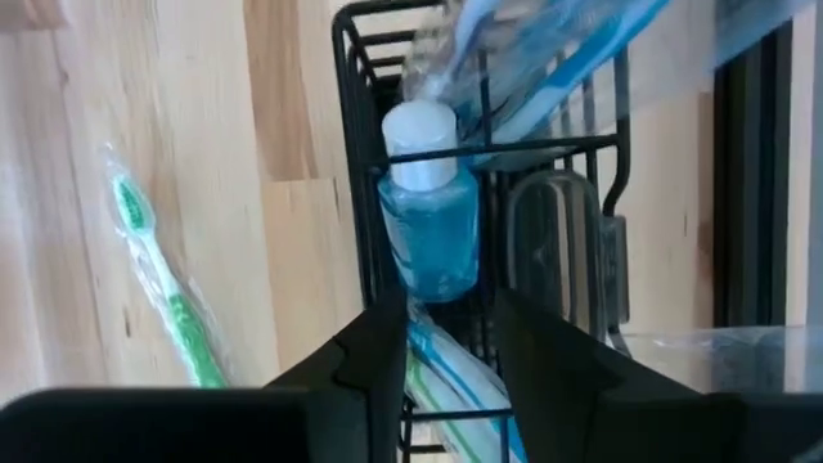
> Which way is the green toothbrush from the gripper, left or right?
Left.
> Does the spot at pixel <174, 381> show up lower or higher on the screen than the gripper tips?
Lower.
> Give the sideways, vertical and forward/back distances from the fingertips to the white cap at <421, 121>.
Left by 0.8 cm, then up by 4.3 cm, then forward by 3.1 cm.
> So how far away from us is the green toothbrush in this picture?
21.9 cm.
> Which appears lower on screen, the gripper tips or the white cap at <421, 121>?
The gripper tips.
